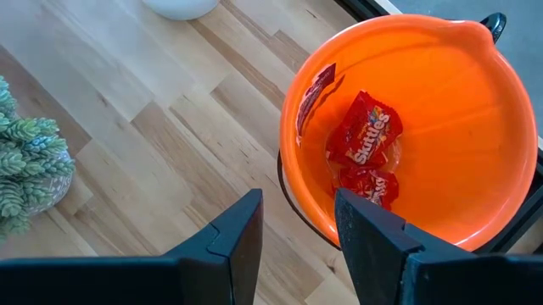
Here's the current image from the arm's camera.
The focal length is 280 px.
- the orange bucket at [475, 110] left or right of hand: Right.
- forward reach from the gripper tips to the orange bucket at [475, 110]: 112 millimetres.
